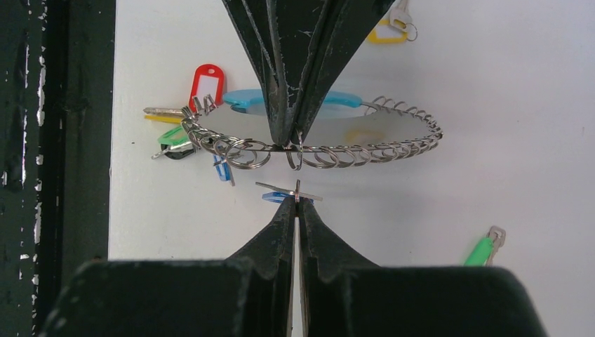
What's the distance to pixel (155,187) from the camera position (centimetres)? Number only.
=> 22.7
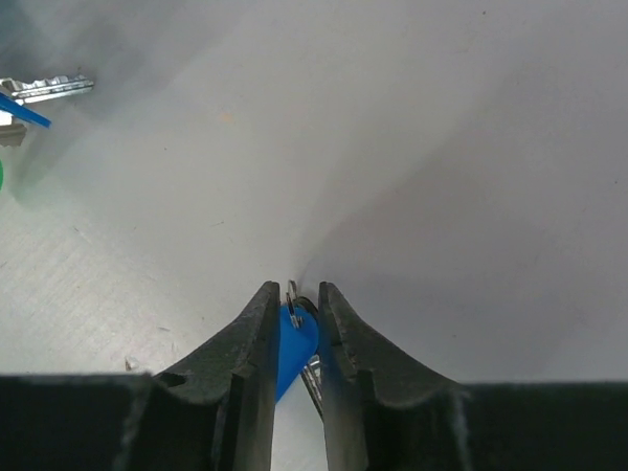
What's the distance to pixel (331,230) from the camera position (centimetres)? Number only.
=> 16.8
